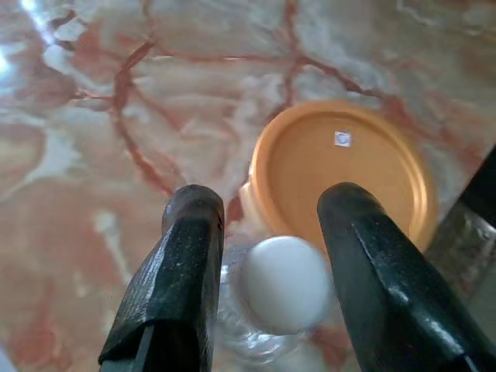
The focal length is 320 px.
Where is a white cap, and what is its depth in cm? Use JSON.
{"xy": [287, 284], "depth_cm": 9.1}
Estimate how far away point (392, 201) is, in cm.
22.4
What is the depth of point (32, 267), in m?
0.211
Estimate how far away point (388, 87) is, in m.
0.346
